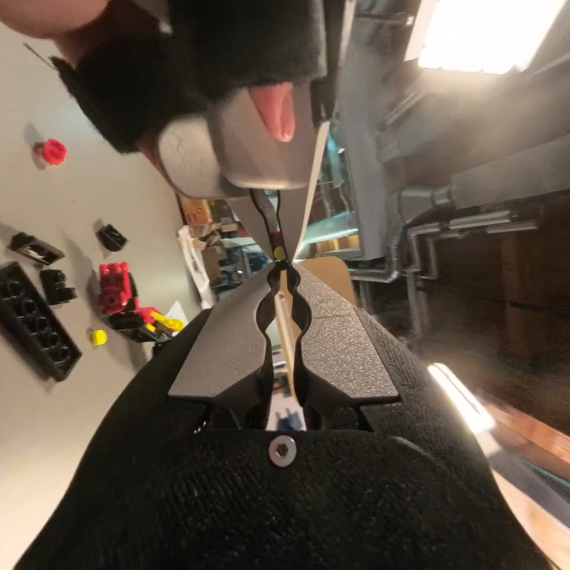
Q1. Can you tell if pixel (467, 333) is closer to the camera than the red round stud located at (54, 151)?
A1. nope

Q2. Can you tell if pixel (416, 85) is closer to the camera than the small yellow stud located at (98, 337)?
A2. nope

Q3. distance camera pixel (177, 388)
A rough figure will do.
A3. 7 cm

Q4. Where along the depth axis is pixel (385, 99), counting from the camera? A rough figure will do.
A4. 296 cm

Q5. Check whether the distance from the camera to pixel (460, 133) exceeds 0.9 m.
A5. yep

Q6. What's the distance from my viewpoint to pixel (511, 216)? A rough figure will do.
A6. 180 cm

